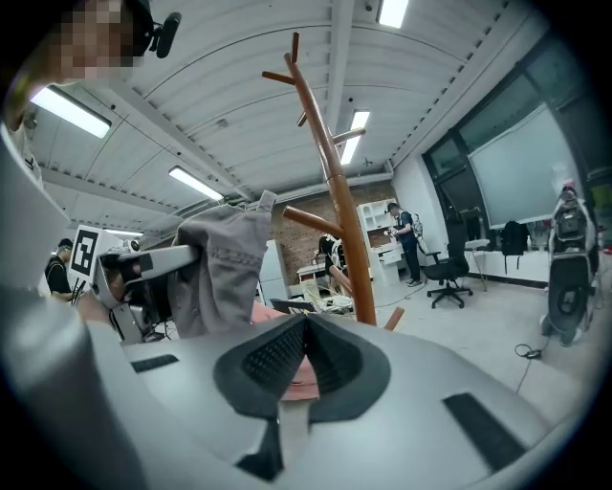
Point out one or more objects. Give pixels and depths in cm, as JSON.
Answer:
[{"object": "rack", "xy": [340, 201], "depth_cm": 20.0}, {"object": "cap", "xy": [226, 267], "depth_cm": 13.1}]

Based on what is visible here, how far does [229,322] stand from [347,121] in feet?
8.148

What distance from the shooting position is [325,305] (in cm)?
143.3

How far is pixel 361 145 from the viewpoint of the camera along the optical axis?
232.7cm

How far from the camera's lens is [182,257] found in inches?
5.44

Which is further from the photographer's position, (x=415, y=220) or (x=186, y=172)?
(x=415, y=220)

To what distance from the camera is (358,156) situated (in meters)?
2.648

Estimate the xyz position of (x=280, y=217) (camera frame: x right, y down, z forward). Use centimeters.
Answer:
(-66.7, -55.7, 338.6)

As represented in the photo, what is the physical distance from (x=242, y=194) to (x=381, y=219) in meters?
3.068

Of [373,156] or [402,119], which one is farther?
[373,156]

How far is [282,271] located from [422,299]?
2449 millimetres

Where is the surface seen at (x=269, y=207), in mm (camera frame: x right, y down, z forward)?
(-50, -43, 177)

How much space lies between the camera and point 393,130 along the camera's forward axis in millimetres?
1931

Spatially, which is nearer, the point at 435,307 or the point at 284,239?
the point at 435,307

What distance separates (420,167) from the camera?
2281mm

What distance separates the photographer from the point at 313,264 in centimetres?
321.7

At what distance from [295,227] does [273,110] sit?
2.351m

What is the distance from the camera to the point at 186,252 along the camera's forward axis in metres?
0.144
